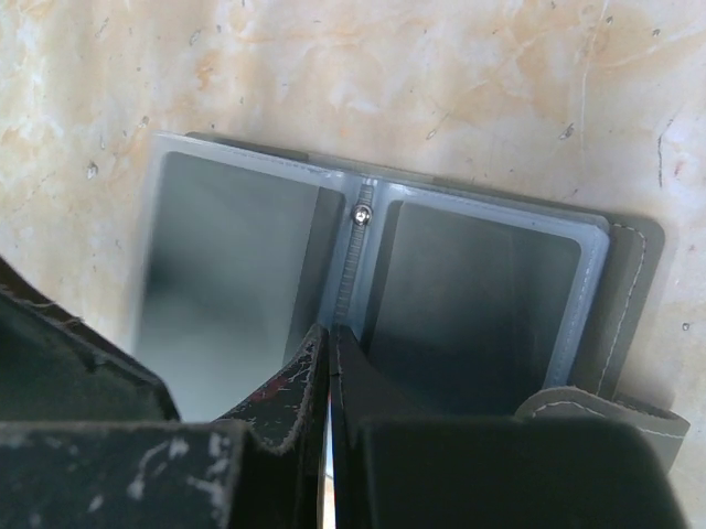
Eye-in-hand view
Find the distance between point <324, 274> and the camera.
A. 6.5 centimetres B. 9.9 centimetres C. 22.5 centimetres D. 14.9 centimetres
D
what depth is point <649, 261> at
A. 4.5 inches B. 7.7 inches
A
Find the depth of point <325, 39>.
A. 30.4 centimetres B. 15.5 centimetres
B
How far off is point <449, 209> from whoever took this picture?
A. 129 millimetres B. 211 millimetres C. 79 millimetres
A
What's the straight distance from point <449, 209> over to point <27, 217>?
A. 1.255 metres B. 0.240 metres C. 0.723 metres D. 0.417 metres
B
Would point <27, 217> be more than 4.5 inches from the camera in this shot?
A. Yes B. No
A
